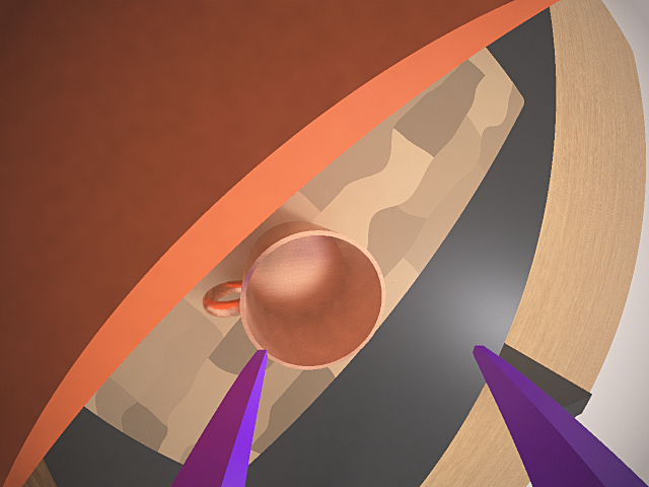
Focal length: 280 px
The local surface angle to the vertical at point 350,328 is 0 deg.
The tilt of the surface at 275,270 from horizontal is 0 deg.
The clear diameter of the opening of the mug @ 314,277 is 8.1 cm.
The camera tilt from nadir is 16 deg.
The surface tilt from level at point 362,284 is 90 deg.
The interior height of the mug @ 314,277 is 7.2 cm.
